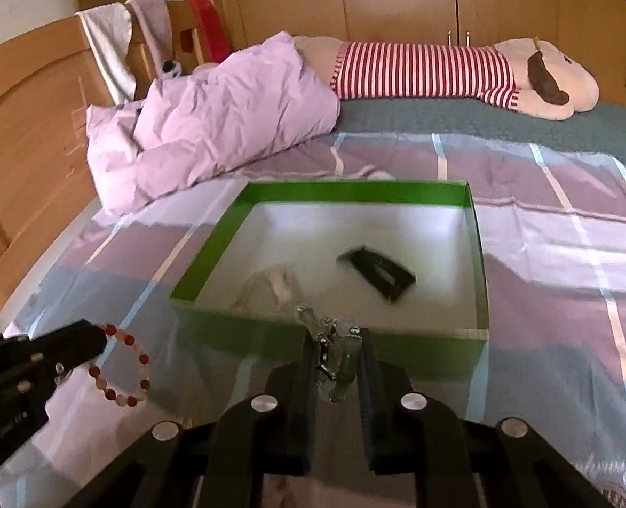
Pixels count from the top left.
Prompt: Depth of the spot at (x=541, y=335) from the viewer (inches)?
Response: 9.8 in

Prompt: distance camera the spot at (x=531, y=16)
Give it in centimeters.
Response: 70.4 cm

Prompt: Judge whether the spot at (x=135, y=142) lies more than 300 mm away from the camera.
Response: yes

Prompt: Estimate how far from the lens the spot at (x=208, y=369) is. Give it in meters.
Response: 0.301 m

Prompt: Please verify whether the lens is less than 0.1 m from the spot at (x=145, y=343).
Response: no

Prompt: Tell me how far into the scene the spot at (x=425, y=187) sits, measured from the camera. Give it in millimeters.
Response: 354 mm

